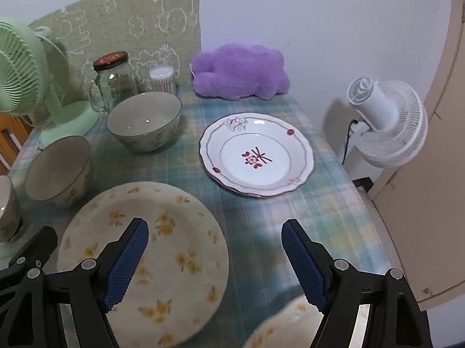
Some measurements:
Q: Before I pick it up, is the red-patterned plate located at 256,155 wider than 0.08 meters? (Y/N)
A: Y.
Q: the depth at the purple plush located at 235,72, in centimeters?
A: 41.3 centimeters.
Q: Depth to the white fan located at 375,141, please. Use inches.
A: 18.5 inches.
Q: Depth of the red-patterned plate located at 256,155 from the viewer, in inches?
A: 13.1 inches.
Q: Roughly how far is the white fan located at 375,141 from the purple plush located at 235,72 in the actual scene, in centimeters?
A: 44.2 centimeters.
